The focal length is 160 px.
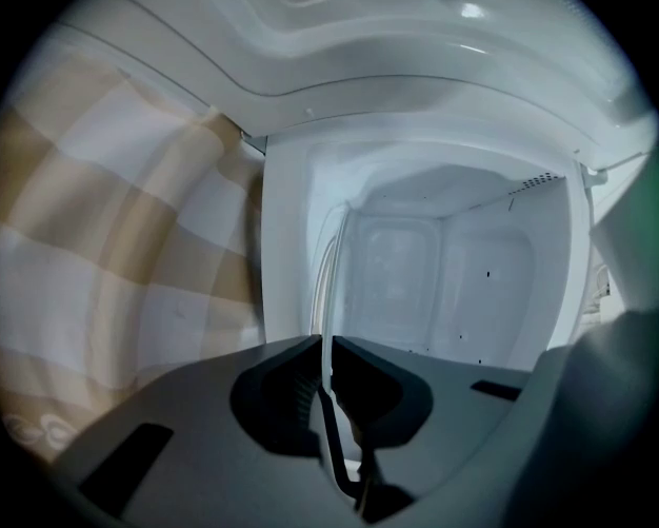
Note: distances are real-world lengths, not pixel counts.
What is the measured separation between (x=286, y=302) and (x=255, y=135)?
0.10 meters

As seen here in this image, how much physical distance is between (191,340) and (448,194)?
0.28m

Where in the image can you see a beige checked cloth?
(96, 258)

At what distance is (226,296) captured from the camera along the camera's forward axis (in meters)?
0.09

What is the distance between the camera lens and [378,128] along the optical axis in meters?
0.06

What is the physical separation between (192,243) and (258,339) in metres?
0.09

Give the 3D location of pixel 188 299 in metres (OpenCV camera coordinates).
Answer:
(-0.068, 0.018, 0.061)

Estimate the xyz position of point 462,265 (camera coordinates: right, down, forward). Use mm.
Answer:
(214, 2, 213)

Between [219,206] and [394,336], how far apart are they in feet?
1.24

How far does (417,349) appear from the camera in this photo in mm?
294

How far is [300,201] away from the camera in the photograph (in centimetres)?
8.4

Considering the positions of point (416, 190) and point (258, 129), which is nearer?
point (258, 129)

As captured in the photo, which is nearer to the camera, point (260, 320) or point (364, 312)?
point (260, 320)

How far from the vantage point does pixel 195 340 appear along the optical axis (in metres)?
0.06

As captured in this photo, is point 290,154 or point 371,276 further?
point 371,276

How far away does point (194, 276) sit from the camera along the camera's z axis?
0.212ft

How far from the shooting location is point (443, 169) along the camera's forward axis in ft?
0.39

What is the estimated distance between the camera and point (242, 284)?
0.320ft
